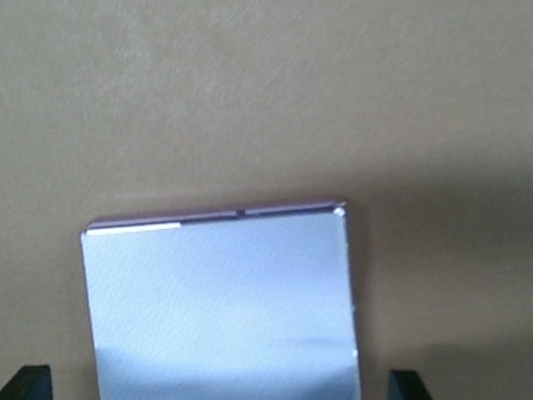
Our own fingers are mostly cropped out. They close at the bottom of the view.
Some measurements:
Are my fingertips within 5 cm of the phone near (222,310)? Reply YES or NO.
YES
